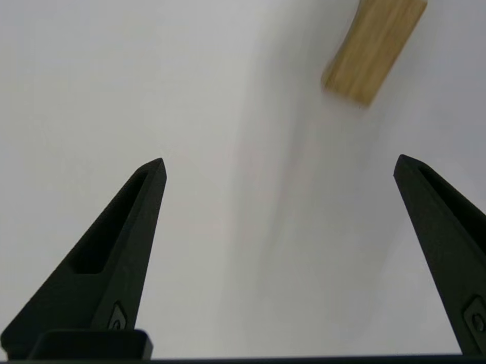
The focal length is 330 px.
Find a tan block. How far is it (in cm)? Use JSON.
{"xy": [373, 47], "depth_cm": 17.2}
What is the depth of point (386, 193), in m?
0.244
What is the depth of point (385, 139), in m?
0.226
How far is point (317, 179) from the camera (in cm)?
24.6
